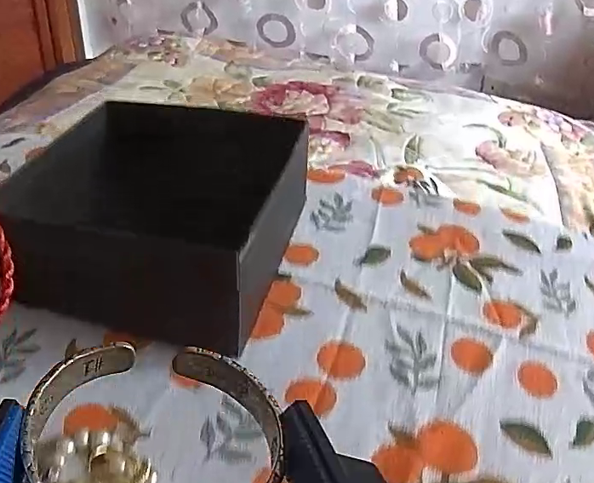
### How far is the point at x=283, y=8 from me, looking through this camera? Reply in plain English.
1.97m or so.

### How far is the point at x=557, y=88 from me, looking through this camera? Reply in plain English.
1.86m or so.

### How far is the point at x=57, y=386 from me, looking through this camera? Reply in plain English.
0.12m or so.

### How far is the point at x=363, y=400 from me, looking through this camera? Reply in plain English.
0.21m or so.

